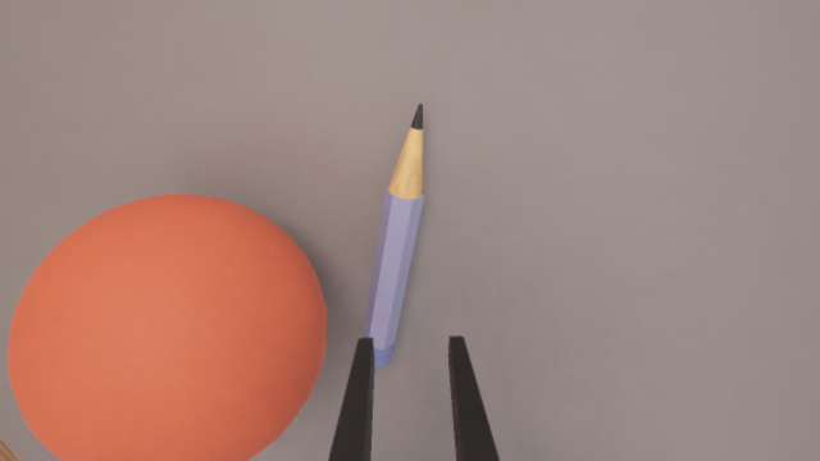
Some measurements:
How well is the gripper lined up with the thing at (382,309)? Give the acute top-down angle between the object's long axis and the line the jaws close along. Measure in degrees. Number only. 79
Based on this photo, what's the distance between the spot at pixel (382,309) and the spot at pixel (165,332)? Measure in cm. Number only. 6.5
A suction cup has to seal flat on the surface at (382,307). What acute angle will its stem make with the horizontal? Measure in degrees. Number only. 90
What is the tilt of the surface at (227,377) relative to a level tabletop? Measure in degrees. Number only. 50
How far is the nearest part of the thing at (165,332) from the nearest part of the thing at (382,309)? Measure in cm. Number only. 1.5
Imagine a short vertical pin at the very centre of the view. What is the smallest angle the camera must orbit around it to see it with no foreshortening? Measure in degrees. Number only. 61
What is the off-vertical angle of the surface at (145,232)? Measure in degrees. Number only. 13
